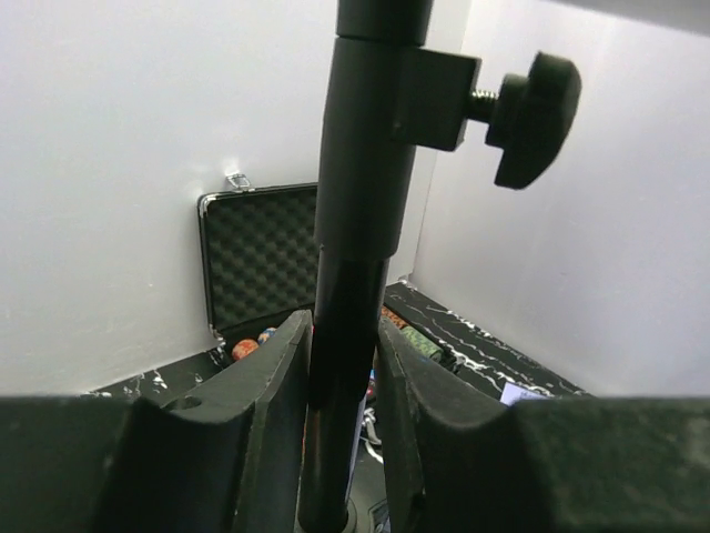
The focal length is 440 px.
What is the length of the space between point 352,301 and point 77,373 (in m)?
0.566

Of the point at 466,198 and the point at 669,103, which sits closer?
the point at 669,103

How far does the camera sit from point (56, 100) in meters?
0.424

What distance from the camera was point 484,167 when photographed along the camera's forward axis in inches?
29.54

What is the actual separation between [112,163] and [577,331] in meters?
0.690

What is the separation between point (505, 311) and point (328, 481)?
2.280ft

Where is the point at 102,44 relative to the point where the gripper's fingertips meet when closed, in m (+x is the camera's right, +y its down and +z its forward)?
(-0.243, -0.243, 0.281)

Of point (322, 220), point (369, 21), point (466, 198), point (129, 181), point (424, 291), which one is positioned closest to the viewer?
point (369, 21)

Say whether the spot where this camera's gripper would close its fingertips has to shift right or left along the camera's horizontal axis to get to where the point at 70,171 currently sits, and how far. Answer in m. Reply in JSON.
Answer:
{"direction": "left", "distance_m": 0.291}

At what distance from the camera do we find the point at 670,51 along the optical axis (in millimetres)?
520

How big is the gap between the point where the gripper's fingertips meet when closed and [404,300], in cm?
71.5

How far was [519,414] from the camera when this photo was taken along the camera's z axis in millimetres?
34

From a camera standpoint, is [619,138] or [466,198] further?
[466,198]

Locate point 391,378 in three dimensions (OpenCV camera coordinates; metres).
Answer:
(0.009, 0.023, 0.092)

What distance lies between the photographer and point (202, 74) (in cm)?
50.4

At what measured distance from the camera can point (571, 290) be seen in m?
0.675

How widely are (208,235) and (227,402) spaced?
1.720 ft

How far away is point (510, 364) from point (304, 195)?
1.396 ft

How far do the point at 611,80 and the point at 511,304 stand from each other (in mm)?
372

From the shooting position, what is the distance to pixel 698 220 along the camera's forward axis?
1.745 feet

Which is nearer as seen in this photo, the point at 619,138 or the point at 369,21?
the point at 369,21

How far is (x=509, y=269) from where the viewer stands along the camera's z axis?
75.3 centimetres

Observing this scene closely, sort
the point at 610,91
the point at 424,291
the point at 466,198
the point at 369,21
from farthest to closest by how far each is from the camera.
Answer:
1. the point at 424,291
2. the point at 466,198
3. the point at 610,91
4. the point at 369,21

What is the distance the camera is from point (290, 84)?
580 mm

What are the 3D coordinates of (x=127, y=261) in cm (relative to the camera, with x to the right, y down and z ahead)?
(-27.1, -1.1, 53.2)

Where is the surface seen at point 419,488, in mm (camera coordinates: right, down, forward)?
(11, 32, 63)

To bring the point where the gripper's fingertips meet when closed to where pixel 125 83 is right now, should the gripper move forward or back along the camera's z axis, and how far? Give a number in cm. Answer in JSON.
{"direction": "forward", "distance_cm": 30.7}
